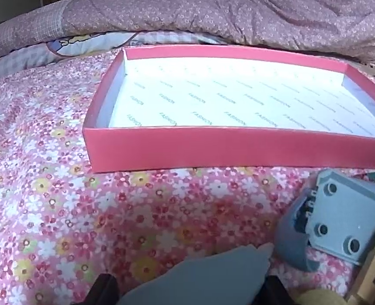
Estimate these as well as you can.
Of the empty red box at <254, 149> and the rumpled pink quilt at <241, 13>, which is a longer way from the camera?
Looks like the rumpled pink quilt.
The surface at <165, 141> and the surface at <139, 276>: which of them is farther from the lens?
The surface at <165, 141>, by depth.
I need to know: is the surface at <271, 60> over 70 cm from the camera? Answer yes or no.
No
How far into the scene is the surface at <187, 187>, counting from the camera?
Depth: 15.7 cm.
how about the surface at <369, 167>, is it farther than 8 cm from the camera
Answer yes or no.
Yes
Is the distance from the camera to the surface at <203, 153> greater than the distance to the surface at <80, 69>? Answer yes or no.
No
